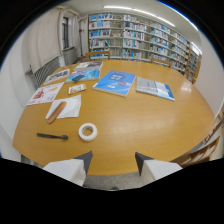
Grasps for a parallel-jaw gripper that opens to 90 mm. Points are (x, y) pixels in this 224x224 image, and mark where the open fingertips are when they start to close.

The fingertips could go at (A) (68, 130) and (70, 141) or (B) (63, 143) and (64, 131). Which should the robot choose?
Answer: B

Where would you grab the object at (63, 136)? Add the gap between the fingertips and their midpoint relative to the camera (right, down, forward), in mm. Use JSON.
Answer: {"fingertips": [[64, 133], [64, 141]], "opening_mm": 34, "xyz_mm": [-174, 91, 275]}

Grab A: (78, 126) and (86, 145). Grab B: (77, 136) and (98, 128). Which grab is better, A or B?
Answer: B

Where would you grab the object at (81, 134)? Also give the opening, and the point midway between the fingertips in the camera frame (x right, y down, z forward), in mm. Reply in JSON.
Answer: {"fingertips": [[77, 137], [98, 127]], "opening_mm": 85, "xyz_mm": [-85, 71, 298]}

